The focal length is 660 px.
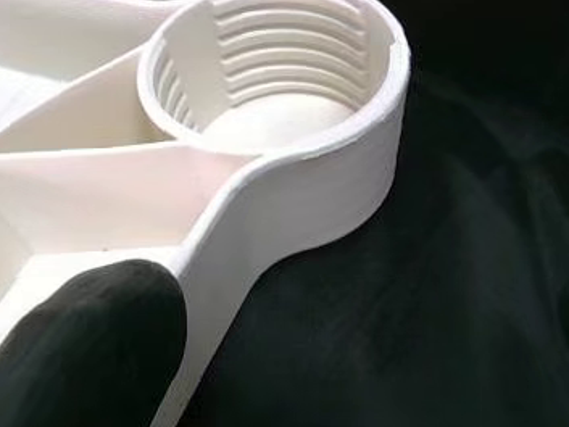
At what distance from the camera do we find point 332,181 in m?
0.142

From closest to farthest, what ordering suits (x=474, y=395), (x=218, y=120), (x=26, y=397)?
(x=26, y=397) < (x=474, y=395) < (x=218, y=120)

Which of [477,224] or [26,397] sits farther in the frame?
[477,224]

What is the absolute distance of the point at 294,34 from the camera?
175mm

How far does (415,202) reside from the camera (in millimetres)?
160

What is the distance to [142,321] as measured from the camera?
8.3 centimetres

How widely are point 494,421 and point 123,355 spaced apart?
8.0 cm

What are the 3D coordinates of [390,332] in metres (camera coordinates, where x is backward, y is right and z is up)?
(-0.139, 0.023, -0.026)

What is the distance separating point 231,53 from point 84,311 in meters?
0.117

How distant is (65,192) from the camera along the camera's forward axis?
0.493ft

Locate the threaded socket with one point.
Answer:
(273, 76)

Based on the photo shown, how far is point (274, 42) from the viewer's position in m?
0.177

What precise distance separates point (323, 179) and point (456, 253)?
3.7 cm

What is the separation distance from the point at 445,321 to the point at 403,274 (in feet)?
0.049

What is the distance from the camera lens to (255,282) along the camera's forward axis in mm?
153

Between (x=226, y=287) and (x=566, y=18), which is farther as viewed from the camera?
(x=566, y=18)

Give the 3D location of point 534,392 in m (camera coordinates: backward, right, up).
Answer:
(-0.126, 0.050, -0.036)

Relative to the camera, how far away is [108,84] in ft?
0.549
